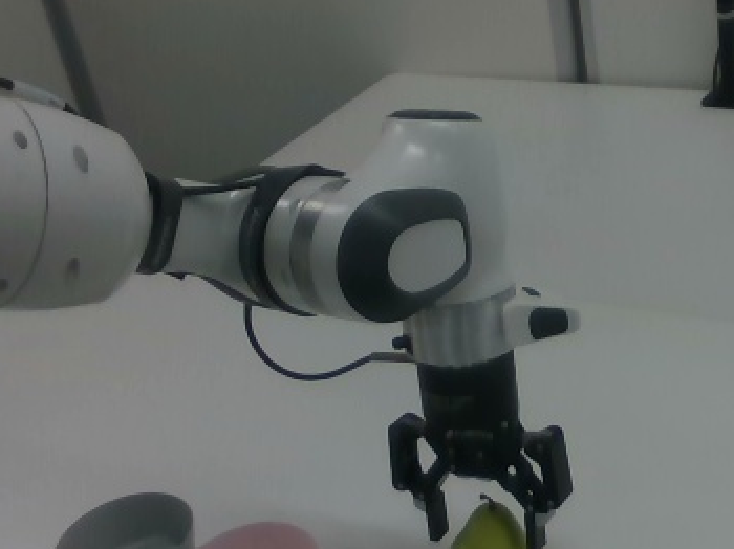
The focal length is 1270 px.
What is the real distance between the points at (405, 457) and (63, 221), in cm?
42.5
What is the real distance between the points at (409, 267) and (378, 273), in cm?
2.4
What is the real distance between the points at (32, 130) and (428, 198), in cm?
27.9
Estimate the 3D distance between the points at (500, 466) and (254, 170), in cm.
28.3
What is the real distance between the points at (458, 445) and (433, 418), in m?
0.040
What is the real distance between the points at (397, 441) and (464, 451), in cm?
5.9
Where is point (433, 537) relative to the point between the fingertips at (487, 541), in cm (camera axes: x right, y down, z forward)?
-4.5, -0.2, 0.7
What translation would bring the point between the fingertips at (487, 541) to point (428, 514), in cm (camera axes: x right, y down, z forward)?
-4.7, -2.2, 0.0
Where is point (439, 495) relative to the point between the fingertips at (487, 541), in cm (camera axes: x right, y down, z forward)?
-4.0, -3.6, 0.9
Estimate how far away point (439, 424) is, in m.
0.953
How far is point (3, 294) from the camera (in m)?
0.638
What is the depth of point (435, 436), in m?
0.992
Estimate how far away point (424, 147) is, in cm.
86.0
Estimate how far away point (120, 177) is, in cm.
66.2
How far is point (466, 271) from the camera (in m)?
0.900
